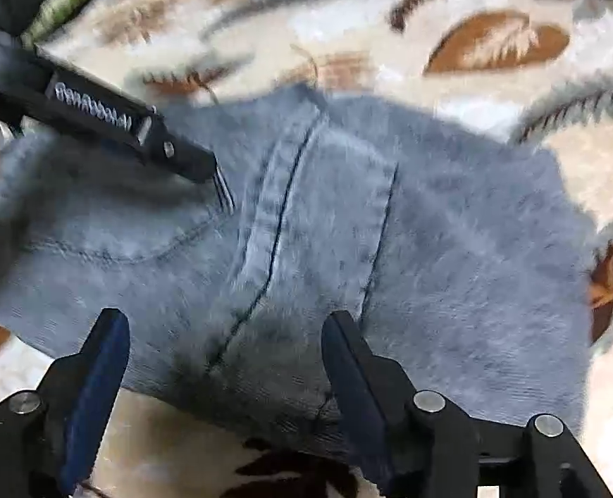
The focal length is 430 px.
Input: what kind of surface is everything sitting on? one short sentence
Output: It's a cream-coloured fabric with a brown and grey leaf print.
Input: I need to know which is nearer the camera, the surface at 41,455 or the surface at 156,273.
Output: surface at 41,455
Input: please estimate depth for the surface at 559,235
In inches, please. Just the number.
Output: 7.5
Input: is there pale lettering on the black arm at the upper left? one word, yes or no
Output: Yes
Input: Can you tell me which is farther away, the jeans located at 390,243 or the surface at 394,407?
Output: jeans located at 390,243
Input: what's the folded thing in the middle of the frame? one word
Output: Jeans
